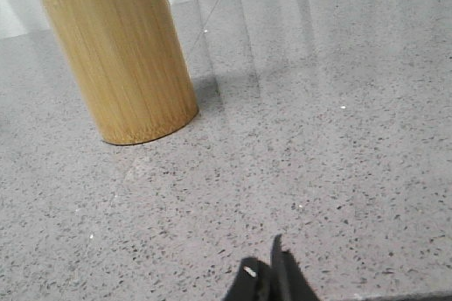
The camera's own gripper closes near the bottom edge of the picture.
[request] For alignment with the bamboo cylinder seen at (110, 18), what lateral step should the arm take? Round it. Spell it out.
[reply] Left by ten centimetres.
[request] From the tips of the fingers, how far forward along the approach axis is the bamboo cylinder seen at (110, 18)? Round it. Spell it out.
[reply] Nineteen centimetres.
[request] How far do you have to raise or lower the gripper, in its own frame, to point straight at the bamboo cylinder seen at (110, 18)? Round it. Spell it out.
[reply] Up by six centimetres.
